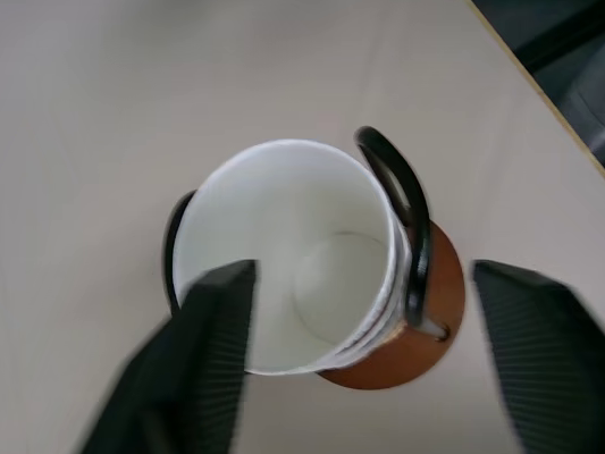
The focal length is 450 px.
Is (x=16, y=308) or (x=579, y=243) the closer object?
(x=579, y=243)

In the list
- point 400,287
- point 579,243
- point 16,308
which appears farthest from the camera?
point 16,308

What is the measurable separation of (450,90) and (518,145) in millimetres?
54

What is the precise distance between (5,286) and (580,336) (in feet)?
1.297

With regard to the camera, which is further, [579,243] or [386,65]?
[386,65]

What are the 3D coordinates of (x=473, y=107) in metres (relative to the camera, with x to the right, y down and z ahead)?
(0.101, -0.071, 0.261)

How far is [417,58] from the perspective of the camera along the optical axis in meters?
0.282

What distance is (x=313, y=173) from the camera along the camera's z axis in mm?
174

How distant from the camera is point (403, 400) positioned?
0.755 feet

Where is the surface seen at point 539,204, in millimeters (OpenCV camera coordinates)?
(127, -12, 235)

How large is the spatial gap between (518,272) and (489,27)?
23.7cm

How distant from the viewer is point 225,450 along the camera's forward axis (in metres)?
0.076

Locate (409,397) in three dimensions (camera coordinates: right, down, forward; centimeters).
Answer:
(5.6, 9.0, 22.9)

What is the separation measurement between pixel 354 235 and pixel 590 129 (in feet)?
1.188

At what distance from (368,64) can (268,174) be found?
15.8 cm

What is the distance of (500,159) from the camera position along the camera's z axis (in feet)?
0.815

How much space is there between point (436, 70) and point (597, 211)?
124 millimetres

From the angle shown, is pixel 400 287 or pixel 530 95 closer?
pixel 400 287

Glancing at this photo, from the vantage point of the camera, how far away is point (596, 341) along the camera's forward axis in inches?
2.57

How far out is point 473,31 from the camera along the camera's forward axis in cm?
27.4

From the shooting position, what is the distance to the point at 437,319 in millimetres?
229

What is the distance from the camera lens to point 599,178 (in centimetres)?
22.9

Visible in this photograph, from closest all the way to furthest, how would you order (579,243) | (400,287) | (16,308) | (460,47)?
1. (400,287)
2. (579,243)
3. (460,47)
4. (16,308)
